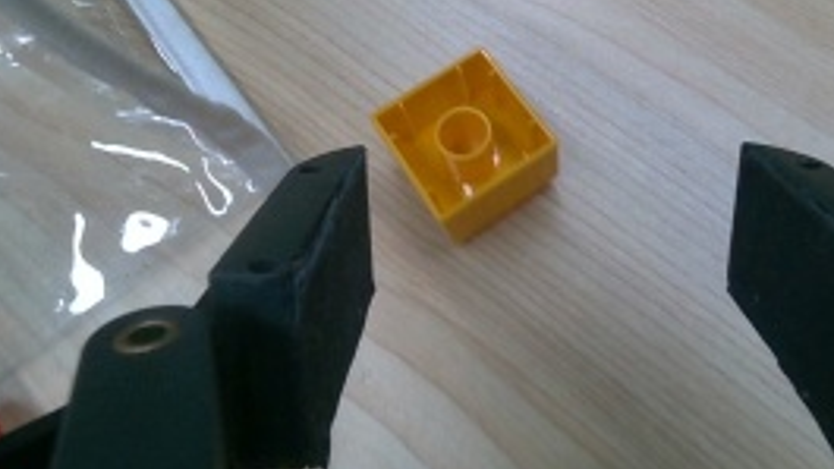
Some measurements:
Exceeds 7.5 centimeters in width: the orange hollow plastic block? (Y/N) N.
